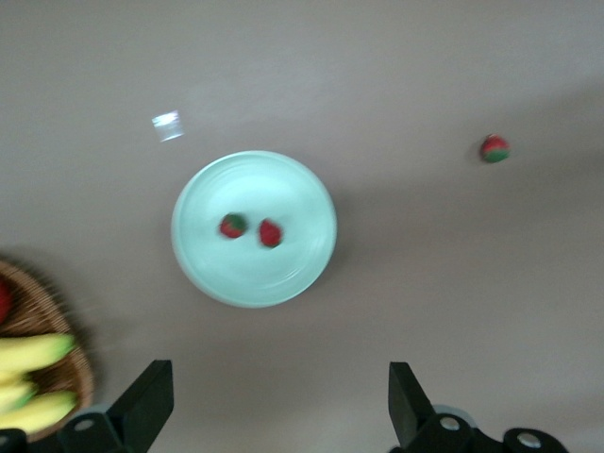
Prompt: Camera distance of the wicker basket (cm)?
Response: 43.6

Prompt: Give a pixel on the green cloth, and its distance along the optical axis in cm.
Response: not in the image

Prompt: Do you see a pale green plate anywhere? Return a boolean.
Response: true

